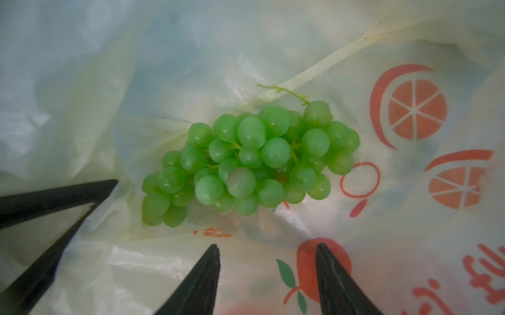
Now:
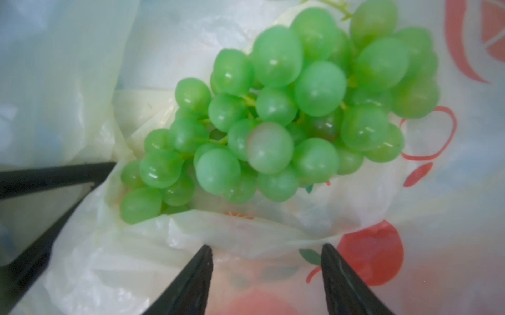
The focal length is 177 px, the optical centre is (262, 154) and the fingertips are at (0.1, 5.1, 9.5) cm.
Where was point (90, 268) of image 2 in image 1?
[109, 264]
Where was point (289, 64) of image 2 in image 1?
[257, 139]
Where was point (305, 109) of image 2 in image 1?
[266, 163]
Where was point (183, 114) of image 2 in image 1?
[192, 146]
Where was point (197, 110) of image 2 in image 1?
[201, 144]
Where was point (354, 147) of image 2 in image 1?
[297, 187]
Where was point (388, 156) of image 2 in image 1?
[321, 196]
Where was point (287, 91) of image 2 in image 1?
[257, 150]
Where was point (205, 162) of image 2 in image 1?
[201, 184]
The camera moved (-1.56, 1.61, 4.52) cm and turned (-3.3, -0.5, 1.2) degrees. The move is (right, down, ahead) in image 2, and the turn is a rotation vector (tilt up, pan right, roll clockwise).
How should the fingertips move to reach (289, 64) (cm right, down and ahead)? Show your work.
Match in image 1: (257, 139)
Lens distortion: small
With the camera's turn undone = (257, 139) rotated by (3.3, 0.5, -1.2) degrees = (258, 129)
Shift in y = 129 - 64 = 65 px
Pixels from centre = 129 - 154 = -25 px
Depth = (focal length · move down - pixels from centre · move ahead) / shift = (177 · 1.61 - (-25) · 4.52) / 65 = (284.97 - (-113)) / 65 = 397.97 / 65 = 6.1 cm
Right of the camera ≈ 0.9 cm
Down from the camera ≈ -2.9 cm
From the fingertips = (right, down, depth) - fingertips = (0.9, -2.9, 6.1) - (0.1, 5.1, 9.5) = (0.8, -8.0, -3.4) cm
If I closed now, would that point be between the fingertips? no
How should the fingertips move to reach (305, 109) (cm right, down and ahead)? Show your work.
Match in image 1: (266, 163)
Lens distortion: small, but non-square pixels can throw off triangulation
Depth ≈ 7.6 cm
Right of the camera = (x - centre x) · depth / focal length = (305 - 262) · 7.6 / 177 = 1.8 cm
Down from the camera = (y - centre y) · depth / focal length = (109 - 154) · 7.6 / 177 = -1.9 cm
From the fingertips = (right, down, depth) - fingertips = (1.8, -1.9, 7.6) - (0.1, 5.1, 9.5) = (1.7, -7.0, -1.9) cm
If I closed now, would that point be between the fingertips? no
